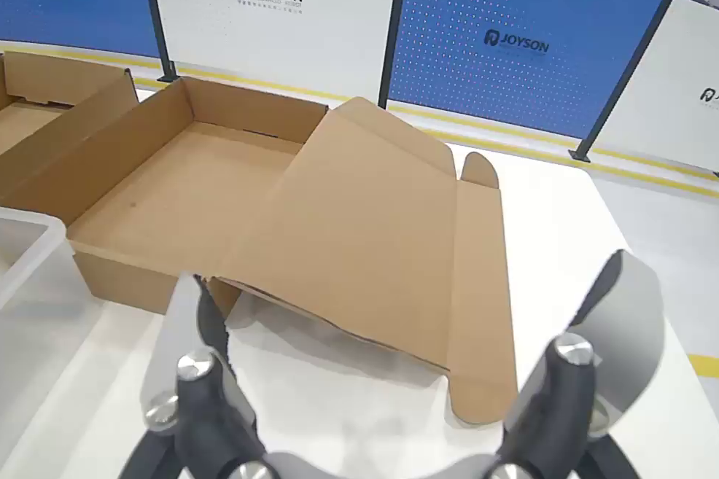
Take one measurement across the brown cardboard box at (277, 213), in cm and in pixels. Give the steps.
Physical span ≈ 48.1 cm
Opposite edges: (73, 144), (508, 292)
Span in pixels = √((508 − 73)² + (292 − 144)²) = 459 px
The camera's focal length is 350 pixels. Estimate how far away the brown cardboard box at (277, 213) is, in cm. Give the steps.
Distance from the camera = focal length × physical span / span in pixels = 350 × 48.1 / 459 = 36.7 cm
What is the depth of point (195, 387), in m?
0.075
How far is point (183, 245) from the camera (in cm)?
35.4
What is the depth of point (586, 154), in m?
2.471
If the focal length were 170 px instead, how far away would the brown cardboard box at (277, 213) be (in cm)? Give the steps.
Distance from the camera = focal length × physical span / span in pixels = 170 × 48.1 / 459 = 17.8 cm
